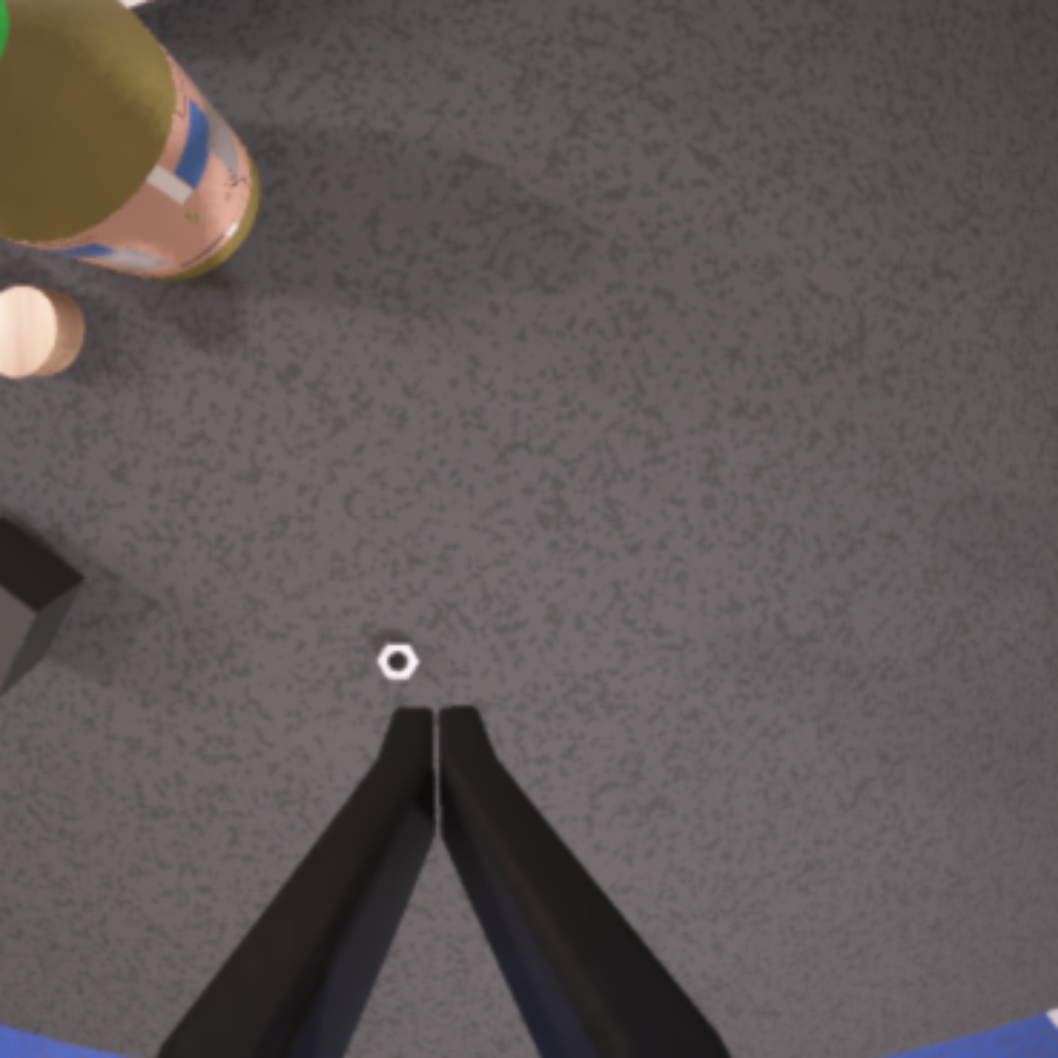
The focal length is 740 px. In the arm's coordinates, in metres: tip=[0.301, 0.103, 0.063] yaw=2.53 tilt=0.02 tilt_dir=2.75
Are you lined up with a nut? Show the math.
Nut: at (397, 669)
Going straight down, the gripper lands at: (426, 559)
Gap right in the picture: about -0.012 m
Gap up in the picture: about -0.040 m
Picture right, in the arm's axes = (cos(yaw), sin(yaw)) = (cos(2.53), sin(2.53)) = (-0.819, 0.574)
Picture up, in the arm's axes = (-sin(yaw), cos(yaw)) = (-0.574, -0.819)
Move = gap right * picture right + gap up * picture up = -0.012 * (-0.819, 0.574) + (-0.040) * (-0.574, -0.819) = (0.033, 0.026) m
New position = tip + move = (0.301, 0.103) + (0.033, 0.026) = (0.334, 0.129) m
Length of the move = sqrt(0.033^2 + 0.026^2) = 0.042 m
Lined up (within 0.02 m)? 0.042 >= 0.02, so no
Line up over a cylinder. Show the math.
Cylinder: at (32, 331)
Going straight down, the gripper lands at: (426, 559)
Gap right in the picture: about -0.130 m
Gap up in the picture: about 0.092 m
Picture right, in the arm's axes = (cos(yaw), sin(yaw)) = (cos(2.53), sin(2.53)) = (-0.819, 0.574)
Picture up, in the arm's axes = (-sin(yaw), cos(yaw)) = (-0.574, -0.819)
Move = gap right * picture right + gap up * picture up = -0.130 * (-0.819, 0.574) + 0.092 * (-0.574, -0.819) = (0.054, -0.150) m
New position = tip + move = (0.301, 0.103) + (0.054, -0.150) = (0.355, -0.047) m
Length of the move = sqrt(0.054^2 + (-0.150)^2) = 0.159 m
Lined up to begin with (within 0.02 m)? 0.159 >= 0.02, so no
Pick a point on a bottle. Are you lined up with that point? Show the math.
Bottle: at (47, 118)
Going straight down, the gripper lands at: (426, 559)
Gap right in the picture: about -0.068 m
Gap up in the picture: about 0.122 m
Picture right, in the arm's axes = (cos(yaw), sin(yaw)) = (cos(2.53), sin(2.53)) = (-0.819, 0.574)
Picture up, in the arm's axes = (-sin(yaw), cos(yaw)) = (-0.574, -0.819)
Move = gap right * picture right + gap up * picture up = -0.068 * (-0.819, 0.574) + 0.122 * (-0.574, -0.819) = (-0.014, -0.139) m
New position = tip + move = (0.301, 0.103) + (-0.014, -0.139) = (0.287, -0.036) m
Length of the move = sqrt((-0.014)^2 + (-0.139)^2) = 0.140 m
Lined up (within 0.02 m)? 0.140 >= 0.02, so no
